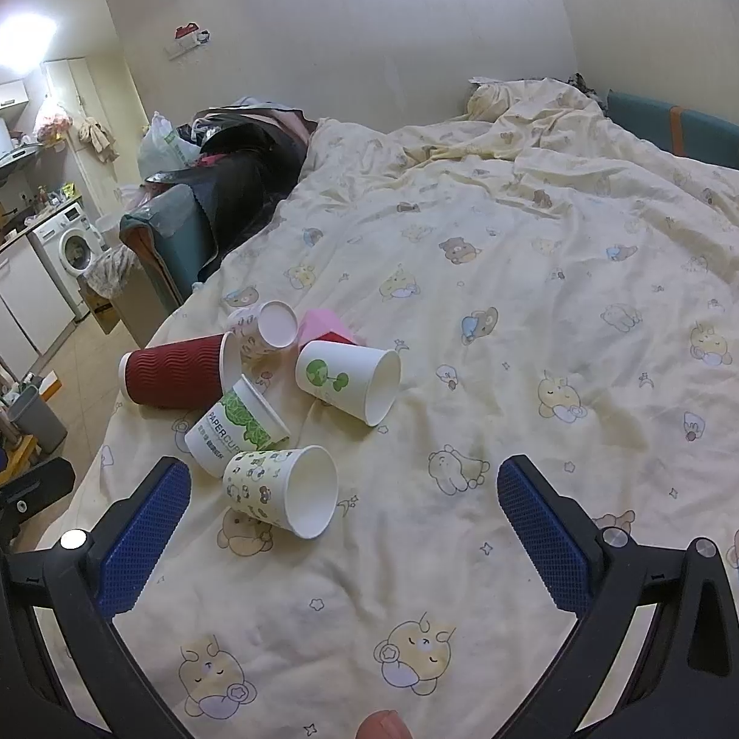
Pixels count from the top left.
Question: Turn the picture upside down. Is the red ribbed cup @ <184, 375> now to the left or right of the patterned paper cup @ <353, 378>?
[A] right [B] left
Answer: A

Question: For an arm entering from the right edge of the camera's view, which of the patterned paper cup @ <353, 378> or the red ribbed cup @ <184, 375> is first in line?
[A] the patterned paper cup [B] the red ribbed cup
Answer: A

Question: Rejecting the object shown lower in the frame, which of the red ribbed cup @ <184, 375> or the pale yellow cartoon-print paper cup @ <289, 490> would be chosen?
[A] the red ribbed cup [B] the pale yellow cartoon-print paper cup
Answer: A

